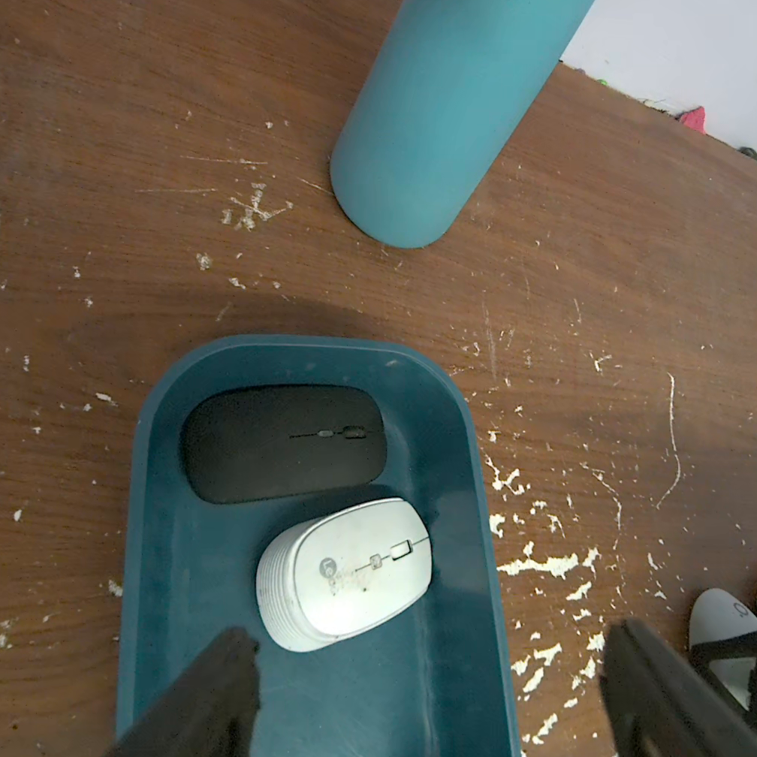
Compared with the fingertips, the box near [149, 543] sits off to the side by 4 inches left.
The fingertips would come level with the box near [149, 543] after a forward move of 4 inches.
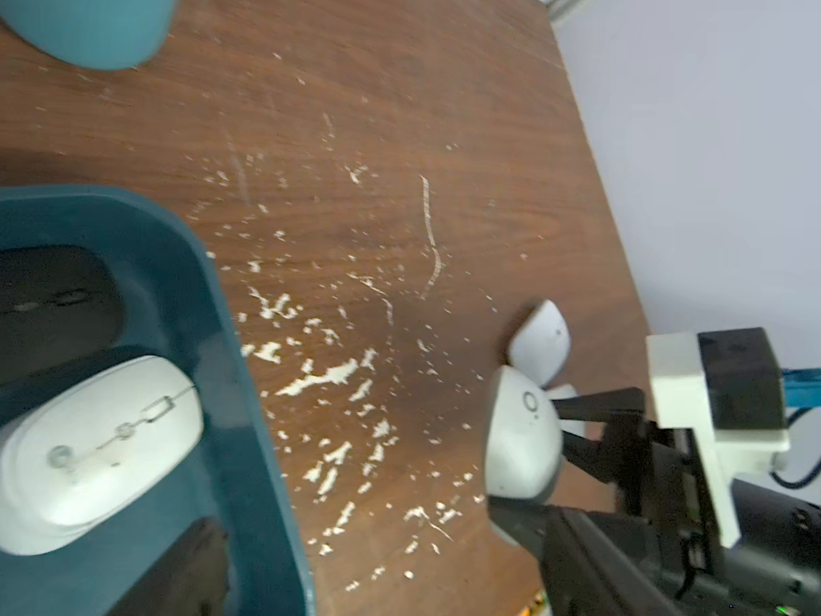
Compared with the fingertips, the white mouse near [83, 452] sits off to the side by 5 inches left.
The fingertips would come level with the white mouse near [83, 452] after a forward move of 3 inches.
